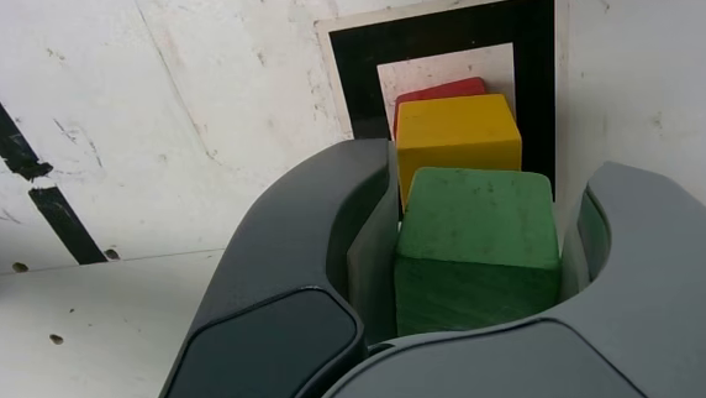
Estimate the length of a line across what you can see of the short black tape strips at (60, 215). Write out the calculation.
True size ~ 5.4 cm
Edge pixels: (41, 188), (92, 263)
Size in pixels = sqrt((92 - 41)**2 + (263 - 188)**2) = 91 px
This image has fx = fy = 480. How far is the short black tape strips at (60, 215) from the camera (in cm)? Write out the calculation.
Depth = focal length * true size / size in pixels = 480 * 5.4 / 91 = 28.5 cm
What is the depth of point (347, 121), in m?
0.238
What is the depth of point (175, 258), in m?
0.294
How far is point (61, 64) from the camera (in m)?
0.226
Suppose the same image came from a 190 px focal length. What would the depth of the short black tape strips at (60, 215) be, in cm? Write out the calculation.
Depth = focal length * true size / size in pixels = 190 * 5.4 / 91 = 11.3 cm
